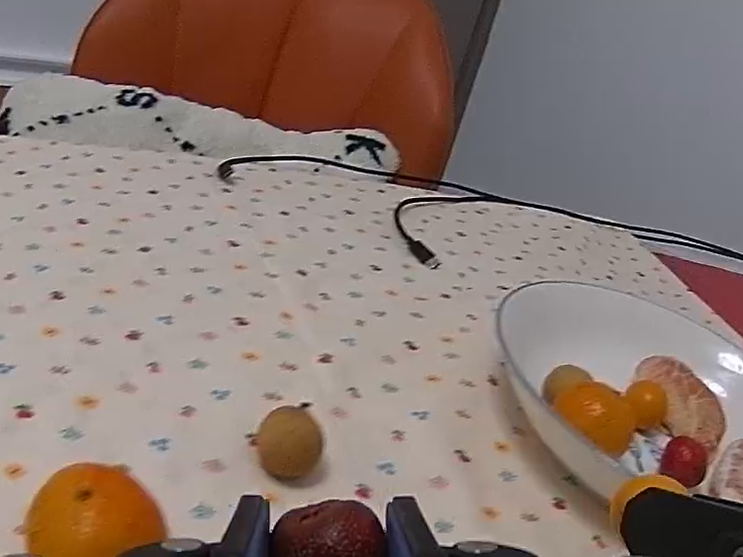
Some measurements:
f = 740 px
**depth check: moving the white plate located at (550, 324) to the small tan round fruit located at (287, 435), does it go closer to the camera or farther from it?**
closer

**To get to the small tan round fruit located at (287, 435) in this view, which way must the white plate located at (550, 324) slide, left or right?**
left

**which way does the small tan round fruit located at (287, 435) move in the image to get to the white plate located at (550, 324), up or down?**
up

